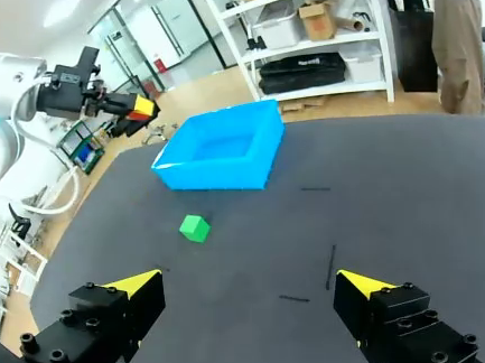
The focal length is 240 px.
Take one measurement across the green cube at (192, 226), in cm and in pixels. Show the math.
Actual size ≈ 4.3 cm
Edges: (183, 222), (207, 234)
Apparent size = √((207 − 183)² + (234 − 222)²) = 27 px
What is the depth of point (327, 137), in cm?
40.9
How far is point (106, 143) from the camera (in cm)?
357.4
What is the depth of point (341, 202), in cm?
31.3
